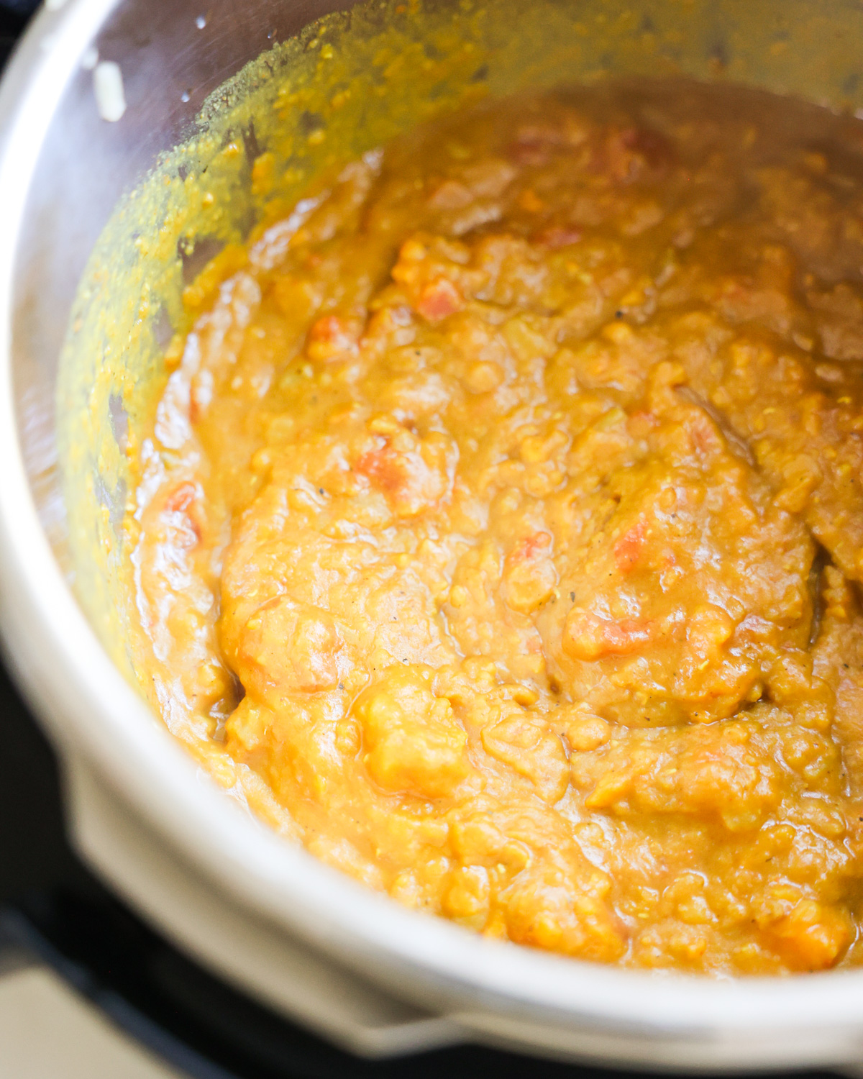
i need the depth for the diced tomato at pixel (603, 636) Its depth is about 304 mm.
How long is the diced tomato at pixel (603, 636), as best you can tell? About 18 mm.
